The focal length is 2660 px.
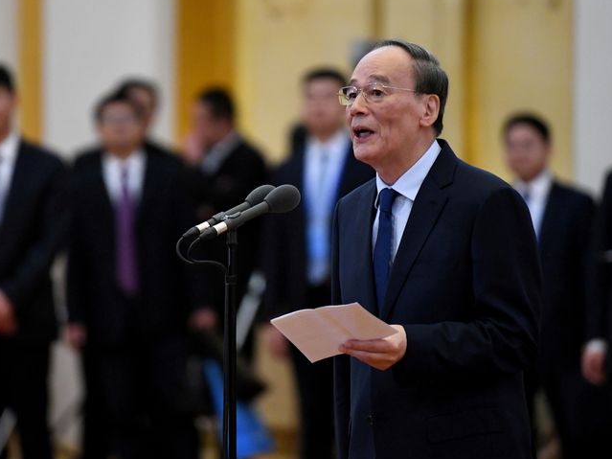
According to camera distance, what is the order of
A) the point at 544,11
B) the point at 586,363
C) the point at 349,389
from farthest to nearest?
the point at 544,11
the point at 586,363
the point at 349,389

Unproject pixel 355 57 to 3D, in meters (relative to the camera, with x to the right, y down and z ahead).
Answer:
(0.30, -1.03, 15.82)

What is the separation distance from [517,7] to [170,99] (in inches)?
96.2

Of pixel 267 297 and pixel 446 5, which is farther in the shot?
pixel 446 5

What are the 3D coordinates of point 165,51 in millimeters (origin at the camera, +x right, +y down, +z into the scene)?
(-881, -1115, 16637)

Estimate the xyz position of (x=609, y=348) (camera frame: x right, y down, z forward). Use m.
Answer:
(1.24, 0.49, 10.89)

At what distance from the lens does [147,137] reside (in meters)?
13.7

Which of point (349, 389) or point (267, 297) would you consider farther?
point (267, 297)

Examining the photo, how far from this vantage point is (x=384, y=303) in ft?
20.5

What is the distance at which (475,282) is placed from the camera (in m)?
6.12

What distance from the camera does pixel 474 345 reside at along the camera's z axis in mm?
6001

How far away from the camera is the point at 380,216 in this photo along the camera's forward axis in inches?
254

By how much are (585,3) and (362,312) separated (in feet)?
26.2

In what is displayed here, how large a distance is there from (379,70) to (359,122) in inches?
5.2

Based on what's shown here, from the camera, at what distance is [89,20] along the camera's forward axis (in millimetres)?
16558

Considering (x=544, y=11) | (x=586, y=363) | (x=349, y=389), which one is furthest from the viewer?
(x=544, y=11)

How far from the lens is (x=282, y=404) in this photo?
15891 millimetres

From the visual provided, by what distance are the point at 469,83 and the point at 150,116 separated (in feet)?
7.05

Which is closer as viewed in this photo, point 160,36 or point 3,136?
point 3,136

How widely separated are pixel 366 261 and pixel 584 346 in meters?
5.99

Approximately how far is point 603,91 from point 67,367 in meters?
4.71

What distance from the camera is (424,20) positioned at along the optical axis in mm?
15899

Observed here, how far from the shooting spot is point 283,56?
1690 cm
